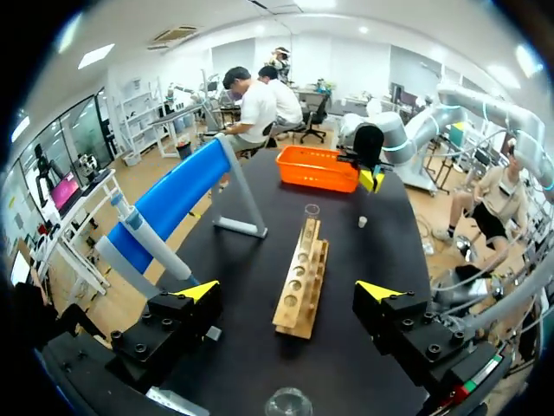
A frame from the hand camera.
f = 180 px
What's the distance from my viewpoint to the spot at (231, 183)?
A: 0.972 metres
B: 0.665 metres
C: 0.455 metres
B: 0.665 metres
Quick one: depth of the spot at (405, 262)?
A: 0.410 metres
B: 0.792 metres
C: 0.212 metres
A: 0.410 metres
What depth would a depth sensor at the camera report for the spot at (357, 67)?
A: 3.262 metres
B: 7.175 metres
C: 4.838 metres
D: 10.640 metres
A: 3.262 metres
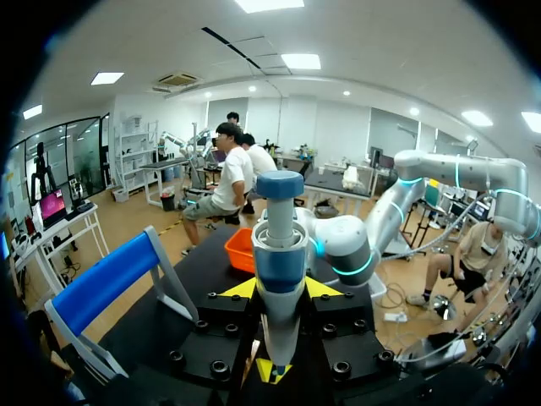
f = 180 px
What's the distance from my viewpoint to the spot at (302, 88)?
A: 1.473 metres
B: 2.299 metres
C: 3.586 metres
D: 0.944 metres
C: 3.586 metres
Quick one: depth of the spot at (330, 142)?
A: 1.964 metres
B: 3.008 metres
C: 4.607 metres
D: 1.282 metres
C: 4.607 metres
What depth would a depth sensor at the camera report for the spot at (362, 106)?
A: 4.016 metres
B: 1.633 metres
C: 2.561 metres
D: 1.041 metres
A: 4.016 metres
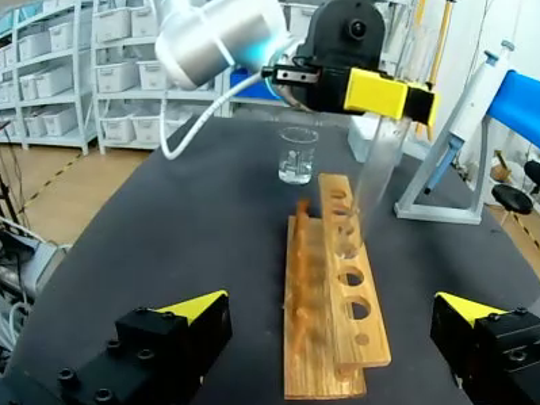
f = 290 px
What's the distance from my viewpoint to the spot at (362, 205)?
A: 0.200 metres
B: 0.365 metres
A: 0.200 metres
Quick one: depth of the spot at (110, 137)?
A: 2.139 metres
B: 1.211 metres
A: 2.139 metres
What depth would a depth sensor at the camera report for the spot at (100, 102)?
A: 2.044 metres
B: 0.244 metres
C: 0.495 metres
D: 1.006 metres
A: 2.044 metres
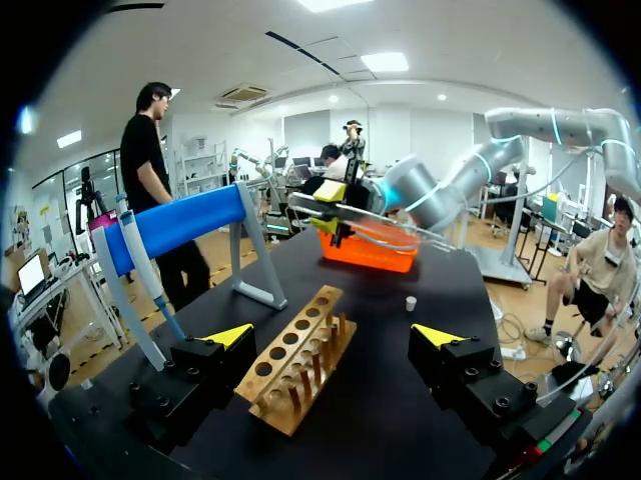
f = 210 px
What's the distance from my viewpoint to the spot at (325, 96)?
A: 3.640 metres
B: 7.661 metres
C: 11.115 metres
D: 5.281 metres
A: 3.640 metres
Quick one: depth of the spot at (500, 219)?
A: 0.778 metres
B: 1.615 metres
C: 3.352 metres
C: 3.352 metres
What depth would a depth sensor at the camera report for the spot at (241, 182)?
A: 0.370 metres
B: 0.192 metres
A: 0.370 metres
